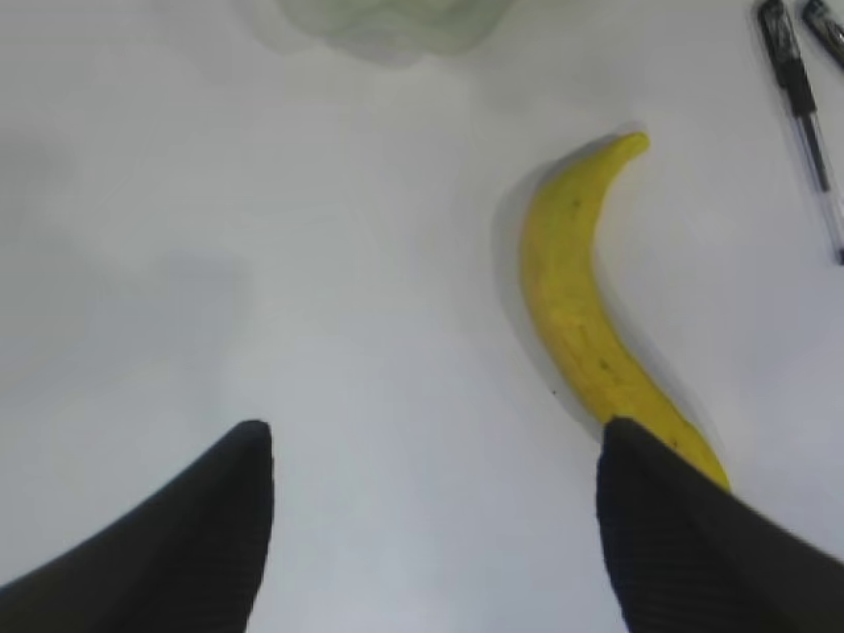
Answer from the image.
Question: Point to the banana.
Answer: (580, 303)

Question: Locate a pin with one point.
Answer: This image doesn't seem to have a pin in it.

